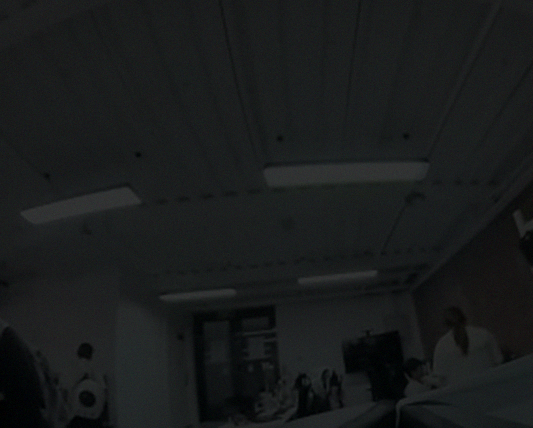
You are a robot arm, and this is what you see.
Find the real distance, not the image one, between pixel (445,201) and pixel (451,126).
3.5 ft
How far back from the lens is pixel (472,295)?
9.5 ft
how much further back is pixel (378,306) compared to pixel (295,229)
2.8 ft
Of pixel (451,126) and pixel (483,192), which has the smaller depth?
pixel (451,126)
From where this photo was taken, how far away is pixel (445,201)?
8.8 ft
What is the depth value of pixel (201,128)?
7.3 ft
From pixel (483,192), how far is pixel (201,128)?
9.2 ft
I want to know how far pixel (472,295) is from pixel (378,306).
6.0 ft
